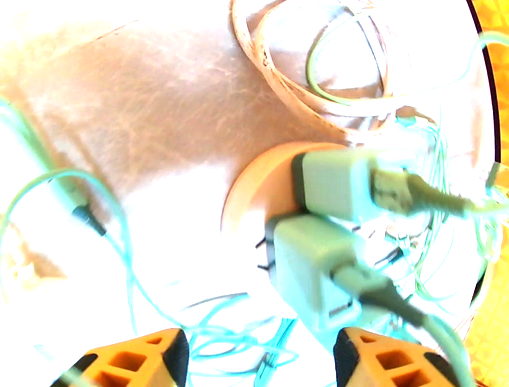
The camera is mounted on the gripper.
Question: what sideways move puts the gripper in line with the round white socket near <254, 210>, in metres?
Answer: 0.003 left

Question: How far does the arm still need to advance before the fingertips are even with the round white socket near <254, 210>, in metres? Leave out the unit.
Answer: 0.049

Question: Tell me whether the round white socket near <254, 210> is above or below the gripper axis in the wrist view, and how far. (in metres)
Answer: 0.026 up

